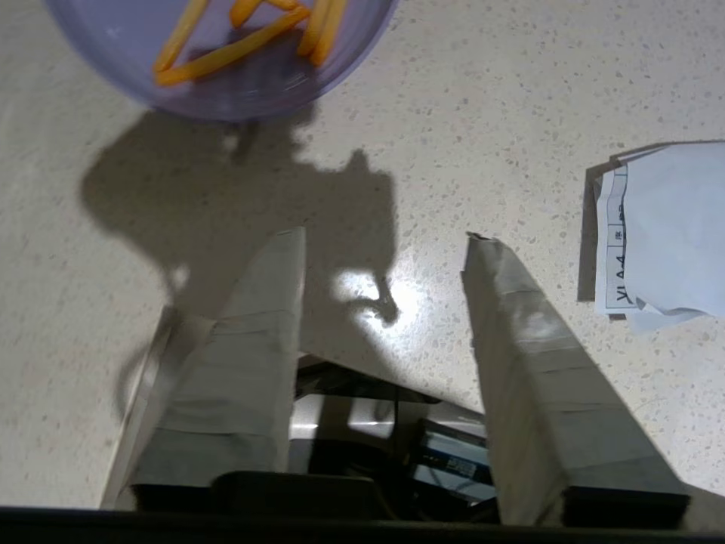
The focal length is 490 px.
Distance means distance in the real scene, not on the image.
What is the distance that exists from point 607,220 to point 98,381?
329 millimetres

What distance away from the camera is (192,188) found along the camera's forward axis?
0.29m

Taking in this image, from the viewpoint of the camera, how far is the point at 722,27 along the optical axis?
302 millimetres

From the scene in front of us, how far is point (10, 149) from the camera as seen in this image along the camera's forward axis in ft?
0.89

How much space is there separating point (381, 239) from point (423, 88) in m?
0.09

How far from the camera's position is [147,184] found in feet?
0.93

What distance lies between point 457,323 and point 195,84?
21.4cm

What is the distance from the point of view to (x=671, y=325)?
12.46 inches

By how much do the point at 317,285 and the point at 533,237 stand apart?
0.14 m

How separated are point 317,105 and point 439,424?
217 millimetres

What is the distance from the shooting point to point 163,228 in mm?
286

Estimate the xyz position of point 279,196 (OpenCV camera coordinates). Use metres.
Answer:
(-0.050, -0.045, 0.293)

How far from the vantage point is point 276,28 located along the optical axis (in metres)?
0.28

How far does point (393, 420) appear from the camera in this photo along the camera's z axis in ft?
1.04

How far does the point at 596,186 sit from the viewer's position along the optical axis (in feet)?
1.01

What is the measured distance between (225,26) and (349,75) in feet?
0.26

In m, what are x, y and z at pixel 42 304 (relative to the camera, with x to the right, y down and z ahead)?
(-0.194, 0.019, 0.283)

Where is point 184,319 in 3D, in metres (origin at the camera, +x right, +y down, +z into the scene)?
(-0.110, 0.029, 0.295)
